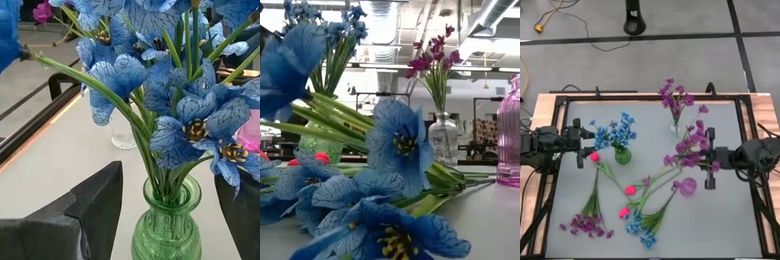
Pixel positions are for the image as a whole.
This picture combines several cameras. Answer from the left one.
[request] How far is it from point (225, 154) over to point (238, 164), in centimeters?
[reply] Straight line: 0.6 cm.
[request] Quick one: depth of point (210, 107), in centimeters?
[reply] Roughly 9.0 cm from the viewpoint.
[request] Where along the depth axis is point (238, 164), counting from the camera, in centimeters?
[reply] About 8.2 cm.
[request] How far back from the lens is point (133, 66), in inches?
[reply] I'd estimate 3.9 in.
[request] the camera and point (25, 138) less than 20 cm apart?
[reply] No
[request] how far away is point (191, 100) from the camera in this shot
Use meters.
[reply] 0.092 m or so.
